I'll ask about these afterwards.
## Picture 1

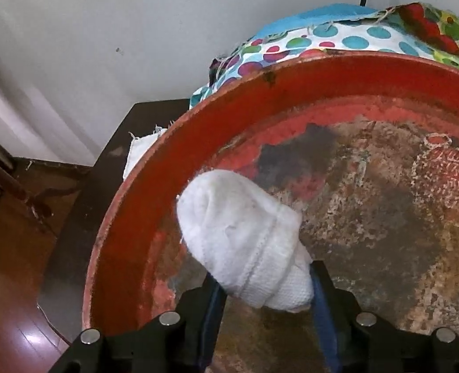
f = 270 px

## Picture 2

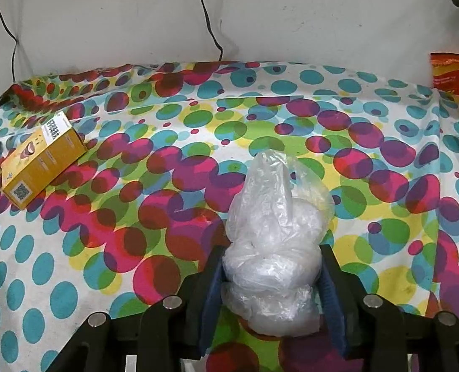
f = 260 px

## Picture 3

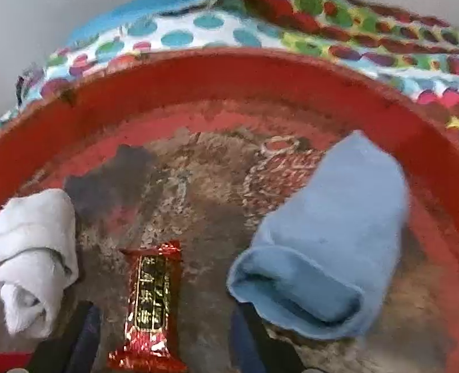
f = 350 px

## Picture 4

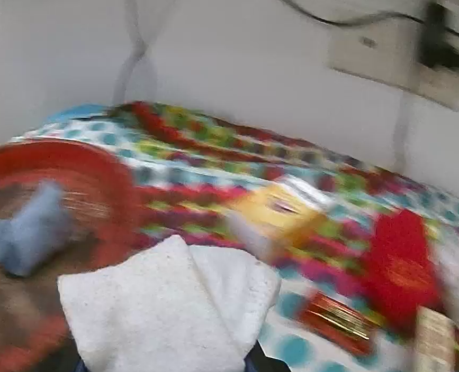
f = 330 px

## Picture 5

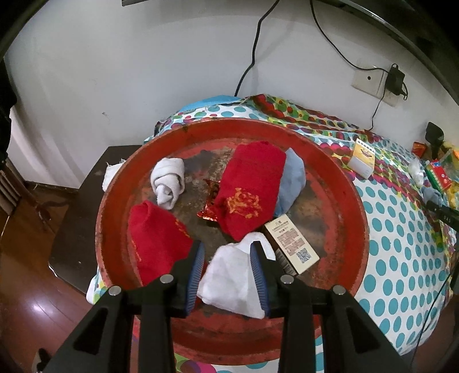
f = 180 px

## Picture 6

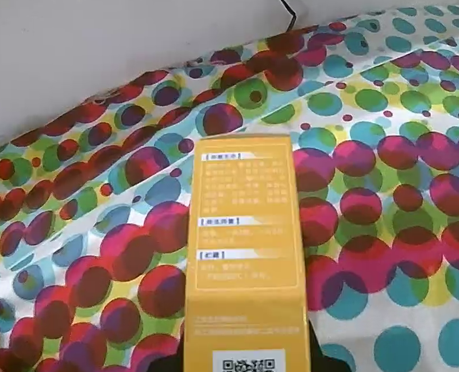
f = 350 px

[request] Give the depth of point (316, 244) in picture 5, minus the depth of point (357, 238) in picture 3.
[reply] 5.2 cm.
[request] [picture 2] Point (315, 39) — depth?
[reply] Roughly 22.8 cm.
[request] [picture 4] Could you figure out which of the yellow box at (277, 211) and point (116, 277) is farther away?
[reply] The yellow box at (277, 211).
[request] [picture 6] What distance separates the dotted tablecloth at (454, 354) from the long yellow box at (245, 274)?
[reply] Roughly 13.0 cm.
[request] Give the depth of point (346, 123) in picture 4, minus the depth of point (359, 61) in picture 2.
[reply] 16.4 cm.
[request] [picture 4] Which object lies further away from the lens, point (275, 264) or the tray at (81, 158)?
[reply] The tray at (81, 158).
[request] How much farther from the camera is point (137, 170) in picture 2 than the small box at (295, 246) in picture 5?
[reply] 2.6 cm.
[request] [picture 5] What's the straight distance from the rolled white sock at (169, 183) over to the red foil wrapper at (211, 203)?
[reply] Roughly 5.3 cm.
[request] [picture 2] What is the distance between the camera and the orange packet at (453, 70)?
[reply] Roughly 18.4 cm.
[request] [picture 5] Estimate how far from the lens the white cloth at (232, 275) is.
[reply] Roughly 12.6 cm.
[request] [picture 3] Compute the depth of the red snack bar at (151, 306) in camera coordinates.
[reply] Roughly 13.4 cm.
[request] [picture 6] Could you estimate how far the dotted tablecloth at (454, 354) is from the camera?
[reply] Roughly 13.1 cm.
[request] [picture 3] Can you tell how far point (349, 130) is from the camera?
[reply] Roughly 21.4 cm.
